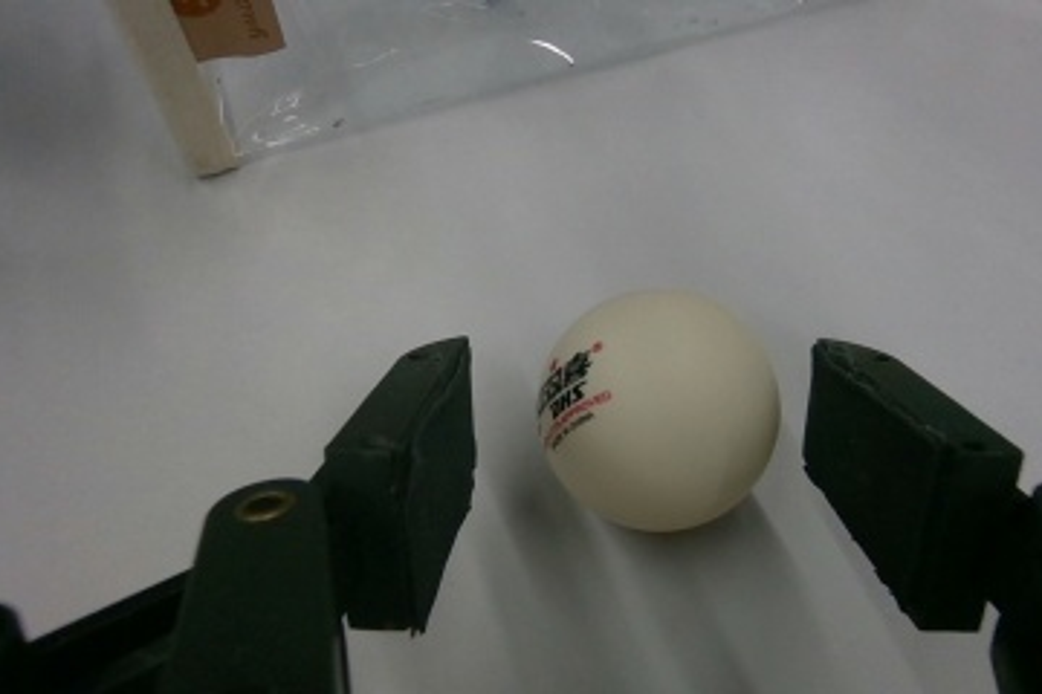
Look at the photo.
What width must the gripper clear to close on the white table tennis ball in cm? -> 3.7
